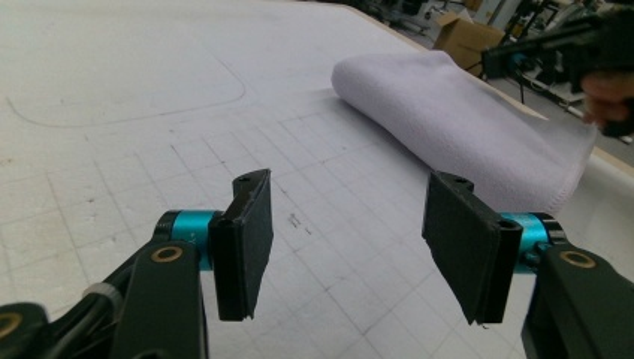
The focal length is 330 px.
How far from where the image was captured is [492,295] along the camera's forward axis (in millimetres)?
71

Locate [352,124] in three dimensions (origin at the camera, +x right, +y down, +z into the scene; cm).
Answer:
(2.8, -4.4, 26.4)

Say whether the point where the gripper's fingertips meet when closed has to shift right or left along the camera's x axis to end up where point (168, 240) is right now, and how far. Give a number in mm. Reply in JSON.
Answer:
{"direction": "left", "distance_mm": 45}

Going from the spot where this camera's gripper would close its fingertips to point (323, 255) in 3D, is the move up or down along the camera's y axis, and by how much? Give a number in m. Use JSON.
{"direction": "down", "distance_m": 0.030}

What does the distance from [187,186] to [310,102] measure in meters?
0.138

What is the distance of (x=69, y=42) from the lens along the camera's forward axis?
0.241 m

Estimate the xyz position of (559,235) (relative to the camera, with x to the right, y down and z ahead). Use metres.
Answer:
(0.057, 0.013, 0.075)

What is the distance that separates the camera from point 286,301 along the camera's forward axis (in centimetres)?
13.9

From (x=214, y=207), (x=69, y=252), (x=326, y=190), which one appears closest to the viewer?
(x=69, y=252)

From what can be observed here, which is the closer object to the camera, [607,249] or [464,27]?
[607,249]

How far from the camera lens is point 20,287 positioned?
0.115 metres

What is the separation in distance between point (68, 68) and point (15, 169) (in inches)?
4.00

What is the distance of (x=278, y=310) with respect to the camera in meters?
0.135

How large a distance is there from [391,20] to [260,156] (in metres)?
3.541

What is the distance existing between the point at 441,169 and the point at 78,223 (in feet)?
0.705

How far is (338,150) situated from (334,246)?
0.085 metres

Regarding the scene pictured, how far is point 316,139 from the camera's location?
9.24 inches

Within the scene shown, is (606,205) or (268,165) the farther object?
(606,205)

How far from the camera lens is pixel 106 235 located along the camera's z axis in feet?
0.453

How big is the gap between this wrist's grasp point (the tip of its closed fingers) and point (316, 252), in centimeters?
5.7

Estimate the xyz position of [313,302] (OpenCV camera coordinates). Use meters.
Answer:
(-0.002, 0.054, 0.142)

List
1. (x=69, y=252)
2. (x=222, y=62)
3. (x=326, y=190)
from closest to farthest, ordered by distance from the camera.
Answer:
1. (x=69, y=252)
2. (x=326, y=190)
3. (x=222, y=62)

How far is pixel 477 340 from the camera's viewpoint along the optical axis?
0.150 metres

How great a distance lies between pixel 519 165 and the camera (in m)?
0.209

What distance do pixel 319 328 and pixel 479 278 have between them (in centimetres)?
8.1

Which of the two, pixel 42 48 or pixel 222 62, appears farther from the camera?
pixel 222 62

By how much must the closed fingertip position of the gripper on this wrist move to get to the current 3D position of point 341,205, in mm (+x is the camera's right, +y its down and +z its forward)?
(5, 8, 79)
